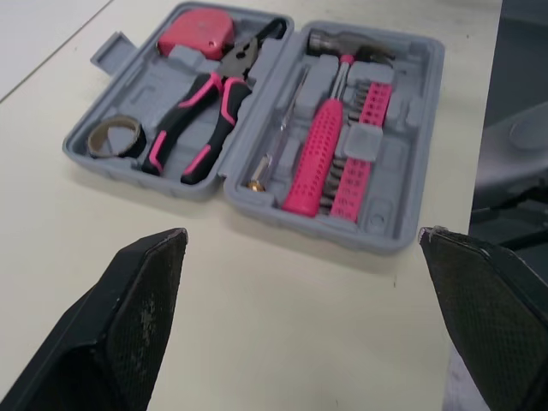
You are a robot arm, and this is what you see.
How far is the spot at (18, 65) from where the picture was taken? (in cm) 32.4 cm.
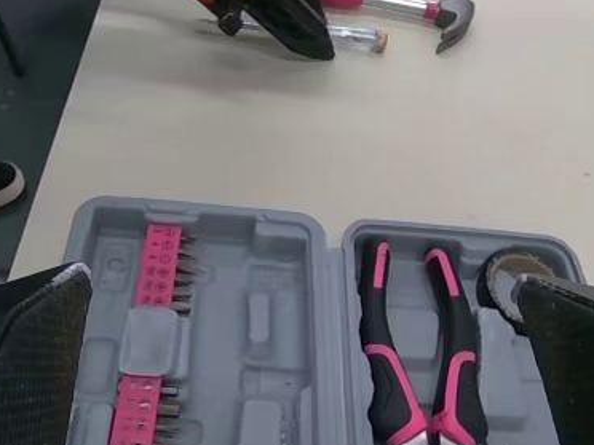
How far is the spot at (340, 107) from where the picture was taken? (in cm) 39.0 cm.
